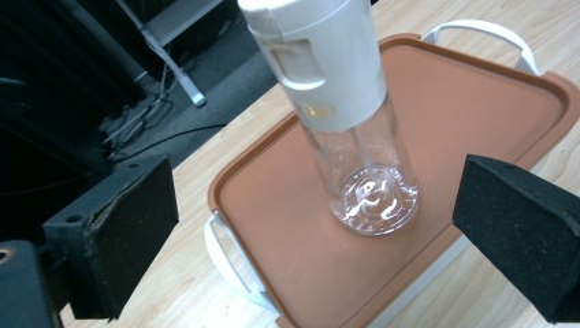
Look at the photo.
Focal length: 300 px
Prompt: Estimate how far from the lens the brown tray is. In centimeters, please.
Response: 24.2 centimeters.

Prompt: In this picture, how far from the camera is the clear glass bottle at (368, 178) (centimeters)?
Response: Approximately 16.7 centimeters.

